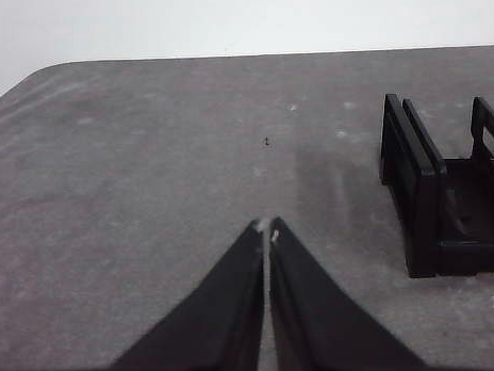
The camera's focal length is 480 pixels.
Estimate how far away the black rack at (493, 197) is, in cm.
35.0
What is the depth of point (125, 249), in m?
0.344
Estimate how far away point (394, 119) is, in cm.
35.4
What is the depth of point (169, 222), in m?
0.370
